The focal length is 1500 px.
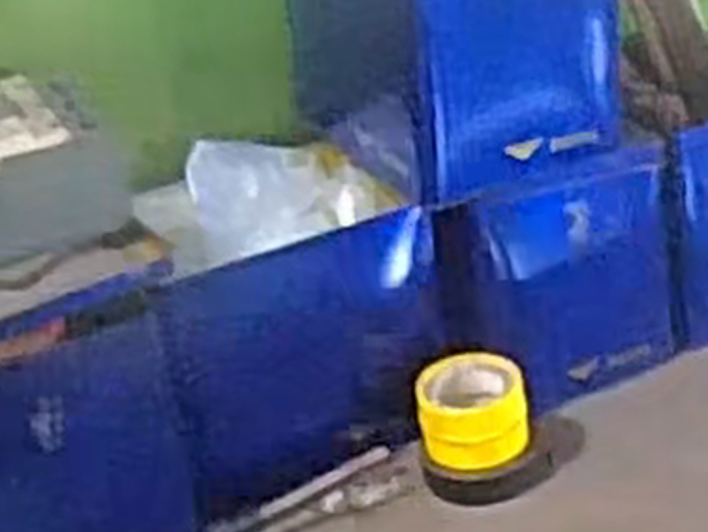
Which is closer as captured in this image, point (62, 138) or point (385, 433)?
point (62, 138)

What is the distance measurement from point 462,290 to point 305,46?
165mm

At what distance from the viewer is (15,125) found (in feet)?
2.427

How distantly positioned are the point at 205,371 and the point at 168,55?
208 mm

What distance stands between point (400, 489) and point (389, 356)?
0.071 m

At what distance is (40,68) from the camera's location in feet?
2.798

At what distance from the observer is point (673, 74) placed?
952 millimetres

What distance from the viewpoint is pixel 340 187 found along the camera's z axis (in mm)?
875

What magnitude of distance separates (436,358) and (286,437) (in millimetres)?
90

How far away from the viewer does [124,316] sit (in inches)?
29.49

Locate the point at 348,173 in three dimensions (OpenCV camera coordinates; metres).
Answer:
(-0.003, -0.054, 0.883)

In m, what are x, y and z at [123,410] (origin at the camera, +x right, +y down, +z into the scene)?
(-0.113, 0.071, 0.761)

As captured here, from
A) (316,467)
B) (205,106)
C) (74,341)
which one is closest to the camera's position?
(74,341)

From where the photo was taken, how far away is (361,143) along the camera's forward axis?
2.685 feet

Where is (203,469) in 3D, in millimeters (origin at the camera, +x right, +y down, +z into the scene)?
(-76, 103, 790)

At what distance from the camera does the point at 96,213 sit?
2.485ft

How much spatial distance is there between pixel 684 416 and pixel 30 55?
0.418 m

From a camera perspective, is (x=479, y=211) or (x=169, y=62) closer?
(x=479, y=211)

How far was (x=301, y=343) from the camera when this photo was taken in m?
0.799

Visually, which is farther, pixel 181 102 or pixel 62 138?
pixel 181 102

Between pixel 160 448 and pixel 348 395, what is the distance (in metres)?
0.104

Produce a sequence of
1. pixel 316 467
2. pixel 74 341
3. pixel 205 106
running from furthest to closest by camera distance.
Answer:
pixel 205 106 > pixel 316 467 > pixel 74 341

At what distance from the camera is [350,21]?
0.793 meters
